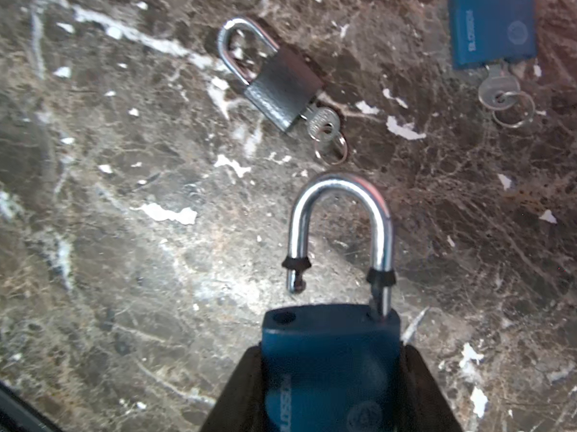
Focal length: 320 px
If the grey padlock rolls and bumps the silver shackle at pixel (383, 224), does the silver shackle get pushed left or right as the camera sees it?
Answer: Right.
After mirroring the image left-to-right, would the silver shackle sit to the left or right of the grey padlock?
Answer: Left.
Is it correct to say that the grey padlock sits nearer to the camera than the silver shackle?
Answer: No.
